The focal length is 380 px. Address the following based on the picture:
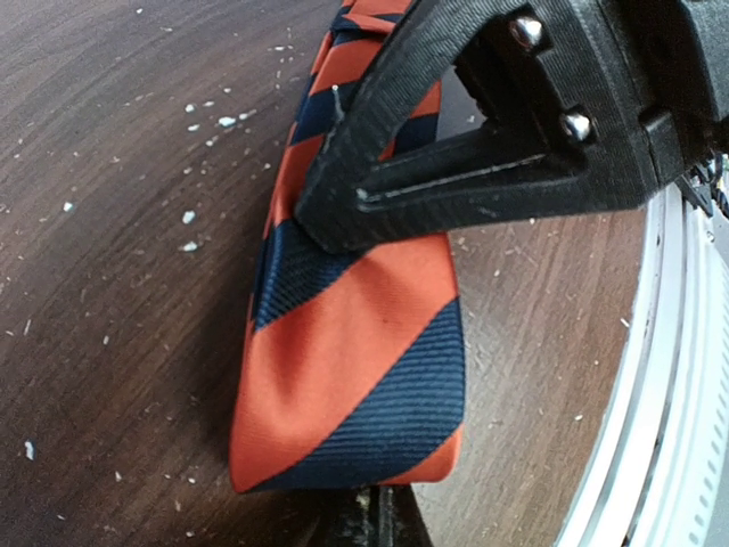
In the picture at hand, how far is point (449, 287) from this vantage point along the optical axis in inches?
3.26

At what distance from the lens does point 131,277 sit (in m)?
0.093

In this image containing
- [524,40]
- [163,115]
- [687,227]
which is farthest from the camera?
[687,227]

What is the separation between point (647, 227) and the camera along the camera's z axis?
19.3 centimetres

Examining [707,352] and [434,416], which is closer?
[434,416]

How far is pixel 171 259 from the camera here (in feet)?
0.323

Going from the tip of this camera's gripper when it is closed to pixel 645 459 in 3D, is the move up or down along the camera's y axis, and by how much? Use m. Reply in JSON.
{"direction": "down", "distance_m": 0.028}

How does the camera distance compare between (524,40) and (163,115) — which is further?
(163,115)

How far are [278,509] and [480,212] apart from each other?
0.089 m

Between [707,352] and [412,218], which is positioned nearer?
[412,218]

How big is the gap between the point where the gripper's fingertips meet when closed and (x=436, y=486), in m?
0.021

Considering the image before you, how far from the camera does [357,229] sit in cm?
8.7

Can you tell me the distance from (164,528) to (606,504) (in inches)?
6.18

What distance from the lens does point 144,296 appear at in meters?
0.093

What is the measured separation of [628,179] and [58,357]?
0.477ft

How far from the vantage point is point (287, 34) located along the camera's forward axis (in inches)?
5.69

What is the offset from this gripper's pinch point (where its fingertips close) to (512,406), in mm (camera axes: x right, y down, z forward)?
(45, -11, 26)

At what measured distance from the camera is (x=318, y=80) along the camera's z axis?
0.426ft

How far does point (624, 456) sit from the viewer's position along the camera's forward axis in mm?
130

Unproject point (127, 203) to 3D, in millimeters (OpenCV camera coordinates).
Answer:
(-76, -25, 98)

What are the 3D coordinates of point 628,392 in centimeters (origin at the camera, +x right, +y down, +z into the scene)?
(11.3, 4.8, 14.1)

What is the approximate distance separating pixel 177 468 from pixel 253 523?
2.4 centimetres

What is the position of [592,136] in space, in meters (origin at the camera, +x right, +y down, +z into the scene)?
(0.043, -0.029, 0.064)

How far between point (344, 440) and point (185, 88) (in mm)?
131

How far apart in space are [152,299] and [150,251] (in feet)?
0.047

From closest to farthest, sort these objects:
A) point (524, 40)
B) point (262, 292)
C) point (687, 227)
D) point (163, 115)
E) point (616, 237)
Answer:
1. point (524, 40)
2. point (262, 292)
3. point (163, 115)
4. point (616, 237)
5. point (687, 227)

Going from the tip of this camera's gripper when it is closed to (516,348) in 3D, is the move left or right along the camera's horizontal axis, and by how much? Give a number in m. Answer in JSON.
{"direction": "right", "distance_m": 0.049}
